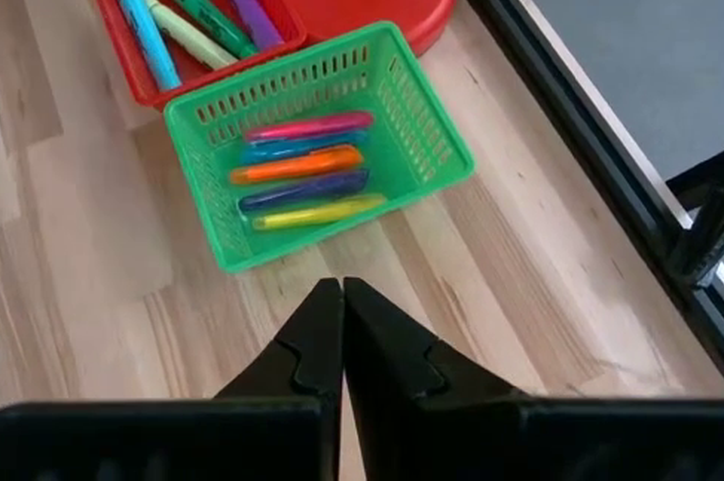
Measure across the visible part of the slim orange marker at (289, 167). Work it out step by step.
Actual span: about 8.8 cm
Opposite edges: (231, 179), (360, 154)
Span in pixels = sqrt((360 - 231)^2 + (179 - 154)^2) = 131 px
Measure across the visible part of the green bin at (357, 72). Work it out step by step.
Actual span: about 15.1 cm
Opposite edges: (192, 192), (435, 95)
Span in pixels = sqrt((435 - 192)^2 + (192 - 95)^2) = 262 px
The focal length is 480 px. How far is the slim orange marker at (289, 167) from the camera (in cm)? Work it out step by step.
Distance = focal length * actual span / span in pixels = 480 * 8.8 / 131 = 32.2 cm
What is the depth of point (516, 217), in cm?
31.5
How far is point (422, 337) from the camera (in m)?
0.07
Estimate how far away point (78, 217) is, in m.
0.33
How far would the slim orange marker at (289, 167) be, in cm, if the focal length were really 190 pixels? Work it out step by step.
Distance = focal length * actual span / span in pixels = 190 * 8.8 / 131 = 12.8 cm
